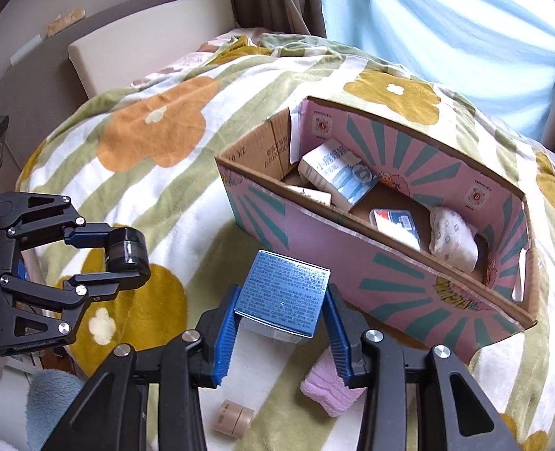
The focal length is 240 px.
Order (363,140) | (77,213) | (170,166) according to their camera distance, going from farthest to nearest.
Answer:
(170,166) → (363,140) → (77,213)

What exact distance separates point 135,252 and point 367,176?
26.5 cm

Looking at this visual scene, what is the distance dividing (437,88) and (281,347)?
0.728 m

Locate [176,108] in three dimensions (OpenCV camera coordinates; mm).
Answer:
(-199, -232, 395)

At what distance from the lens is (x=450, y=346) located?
0.522 ft

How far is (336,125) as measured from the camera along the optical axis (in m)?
0.286

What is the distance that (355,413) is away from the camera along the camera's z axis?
0.161m

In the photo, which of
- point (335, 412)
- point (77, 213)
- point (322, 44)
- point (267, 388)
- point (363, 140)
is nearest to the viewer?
point (77, 213)

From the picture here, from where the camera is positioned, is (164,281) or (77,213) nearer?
(77,213)

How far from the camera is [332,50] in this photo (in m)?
0.595

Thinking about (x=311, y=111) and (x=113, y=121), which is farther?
(x=113, y=121)

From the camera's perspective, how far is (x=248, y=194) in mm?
208

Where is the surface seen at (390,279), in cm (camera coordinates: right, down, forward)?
(8.4, 4.0, 16.0)

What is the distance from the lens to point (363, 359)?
6.8 cm

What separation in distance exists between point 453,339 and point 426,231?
0.457 feet

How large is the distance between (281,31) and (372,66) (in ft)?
1.564

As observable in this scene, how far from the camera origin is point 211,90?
1.342 feet

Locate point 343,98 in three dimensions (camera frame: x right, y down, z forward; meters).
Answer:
(0.131, -0.258, 0.415)

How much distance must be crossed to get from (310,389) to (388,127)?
28.6 cm

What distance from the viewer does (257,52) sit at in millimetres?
556

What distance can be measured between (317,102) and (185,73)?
0.421m

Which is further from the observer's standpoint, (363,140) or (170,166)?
(170,166)

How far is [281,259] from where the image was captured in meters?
0.112
